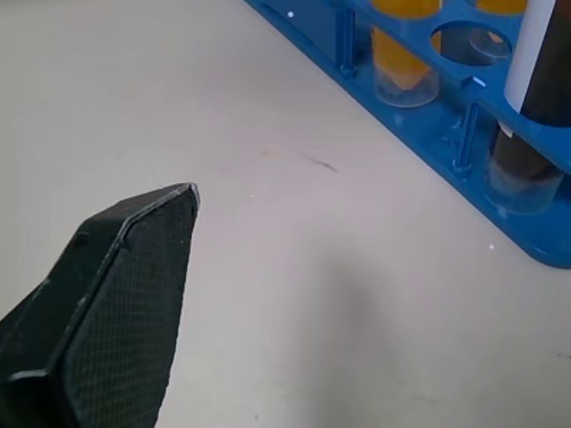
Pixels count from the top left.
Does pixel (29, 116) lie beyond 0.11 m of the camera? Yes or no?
Yes
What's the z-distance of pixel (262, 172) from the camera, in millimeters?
213 mm
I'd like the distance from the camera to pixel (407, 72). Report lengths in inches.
8.5 in
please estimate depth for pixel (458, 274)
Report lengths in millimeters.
180 mm
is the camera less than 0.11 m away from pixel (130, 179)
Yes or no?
No
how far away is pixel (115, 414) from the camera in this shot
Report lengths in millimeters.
71 mm
